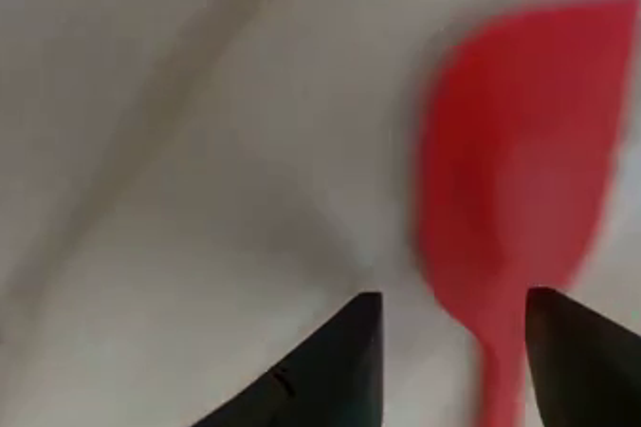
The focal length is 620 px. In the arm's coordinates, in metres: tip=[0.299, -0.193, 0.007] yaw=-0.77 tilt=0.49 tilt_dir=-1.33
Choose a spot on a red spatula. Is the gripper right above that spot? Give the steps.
Red spatula: pixel (512, 158)
Where the gripper would land: (421, 271)
Gap right in the image ~ 0.018 m
Gap up in the image ~ 0.022 m
Image right, in the arm's axes = (cos(yaw), sin(yaw)) = (cos(-0.77), sin(-0.77)) = (0.718, -0.696)
Image up, in the arm's axes = (-sin(yaw), cos(yaw)) = (0.696, 0.718)
Move = gap right * image right + gap up * image up = 0.018 * (0.718, -0.696) + 0.022 * (0.696, 0.718) = (0.028, 0.003) m
New position = tip + move = (0.299, -0.193) + (0.028, 0.003) = (0.327, -0.190) m
Distance to move = sqrt(0.028**2 + 0.003**2) = 0.028 m
Lined up (within 0.02 m)? 0.028 >= 0.02, so no
